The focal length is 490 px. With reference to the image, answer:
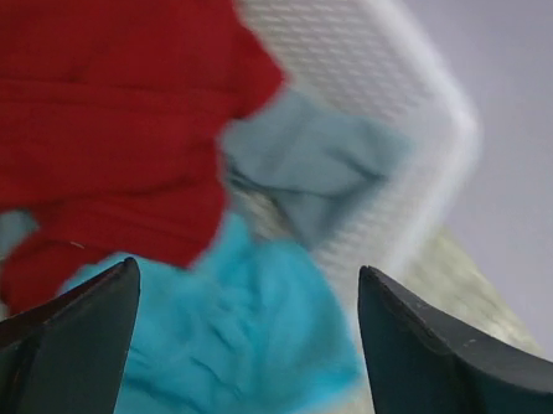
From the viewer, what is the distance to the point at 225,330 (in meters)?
0.295

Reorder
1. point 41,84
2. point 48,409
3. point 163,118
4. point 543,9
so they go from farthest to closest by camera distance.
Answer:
point 543,9 > point 163,118 > point 41,84 > point 48,409

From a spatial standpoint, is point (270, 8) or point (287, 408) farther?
point (270, 8)

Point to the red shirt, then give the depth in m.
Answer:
[57, 103], 0.234 m

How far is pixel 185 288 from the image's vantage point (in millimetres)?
284

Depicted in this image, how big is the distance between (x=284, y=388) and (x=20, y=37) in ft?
0.740

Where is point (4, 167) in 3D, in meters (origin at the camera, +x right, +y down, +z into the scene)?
(-0.133, -0.019, 0.233)

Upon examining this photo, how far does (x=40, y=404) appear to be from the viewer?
8.4cm

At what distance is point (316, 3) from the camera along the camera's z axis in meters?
0.352

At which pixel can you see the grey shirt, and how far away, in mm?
(319, 158), 377 mm

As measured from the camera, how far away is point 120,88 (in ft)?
0.800

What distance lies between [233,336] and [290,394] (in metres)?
0.050

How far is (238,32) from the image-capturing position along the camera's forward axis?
0.327 m

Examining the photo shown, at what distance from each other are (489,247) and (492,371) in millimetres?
427

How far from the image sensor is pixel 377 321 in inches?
4.89

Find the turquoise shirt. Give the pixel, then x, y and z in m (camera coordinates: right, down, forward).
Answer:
(218, 376), at (-0.034, 0.099, 0.281)

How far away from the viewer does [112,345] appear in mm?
122

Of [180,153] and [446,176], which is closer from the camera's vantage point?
[180,153]

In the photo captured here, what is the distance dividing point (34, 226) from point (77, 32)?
0.106 m

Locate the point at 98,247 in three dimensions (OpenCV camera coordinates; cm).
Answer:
(-9.5, 2.2, 25.7)
